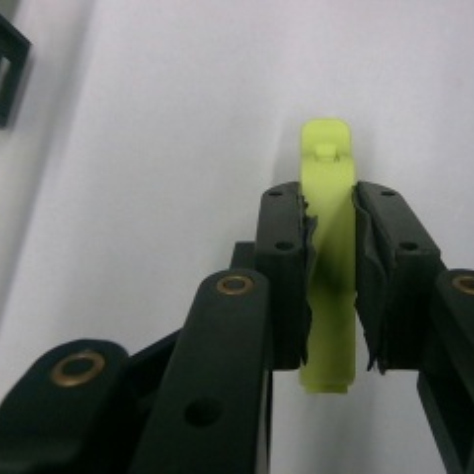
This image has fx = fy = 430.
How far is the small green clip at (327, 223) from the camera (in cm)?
10.2
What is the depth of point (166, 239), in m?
0.125
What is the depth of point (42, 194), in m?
0.124
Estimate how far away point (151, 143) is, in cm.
12.9
